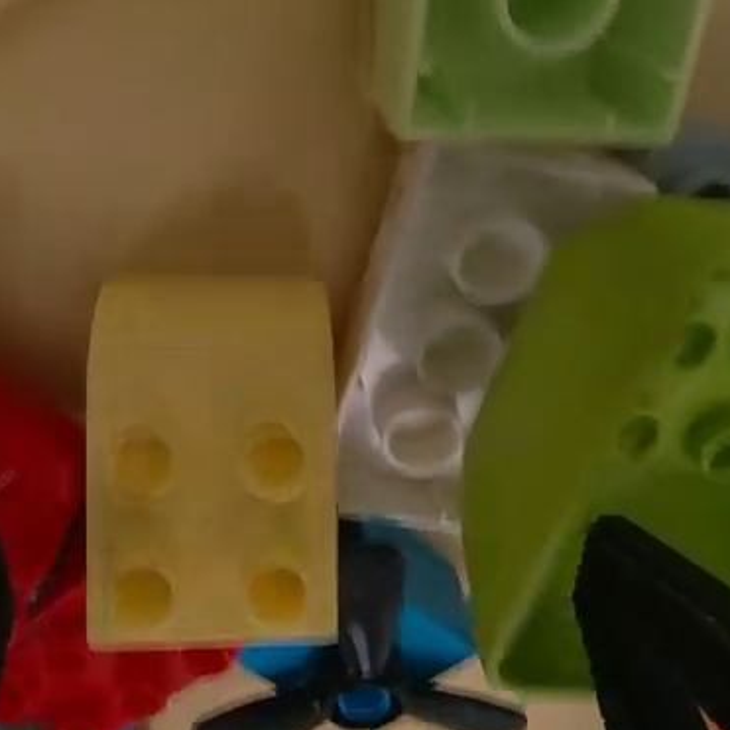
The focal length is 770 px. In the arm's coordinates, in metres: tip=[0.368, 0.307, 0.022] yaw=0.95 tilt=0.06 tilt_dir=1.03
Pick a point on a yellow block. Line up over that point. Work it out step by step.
Yellow block: pixel (211, 510)
Spot straight below the gripper: (293, 533)
Offset right in the image ≈ -0.010 m
Offset up in the image ≈ 0.002 m
Image right, in the arm's axes = (cos(yaw), sin(yaw)) = (cos(0.95), sin(0.95)) = (0.582, 0.813)
Image up, in the arm's axes = (-sin(yaw), cos(yaw)) = (-0.813, 0.582)
Move = offset right × image right + offset up × image up = -0.010 × (0.582, 0.813) + 0.002 × (-0.813, 0.582) = (-0.007, -0.007) m
Target = tip + move = (0.368, 0.307) + (-0.007, -0.007) = (0.361, 0.300) m
Distance to move = √((-0.007)² + (-0.007)²) = 0.010 m
Lined up already (within 0.02 m)? 0.010 < 0.02, so yes
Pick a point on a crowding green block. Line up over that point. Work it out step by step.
Crowding green block: pixel (563, 380)
Spot straight below the gripper: (293, 533)
Offset right in the image ≈ 0.036 m
Offset up in the image ≈ 0.018 m
Image right, in the arm's axes = (cos(yaw), sin(yaw)) = (cos(0.95), sin(0.95)) = (0.582, 0.813)
Image up, in the arm's axes = (-sin(yaw), cos(yaw)) = (-0.813, 0.582)
Move = offset right × image right + offset up × image up = 0.036 × (0.582, 0.813) + 0.018 × (-0.813, 0.582) = (0.006, 0.040) m
Target = tip + move = (0.368, 0.307) + (0.006, 0.040) = (0.374, 0.347) m
Distance to move = √(0.006² + 0.040²) = 0.040 m
Lined up already (within 0.02 m)? 0.040 ≥ 0.02, so no
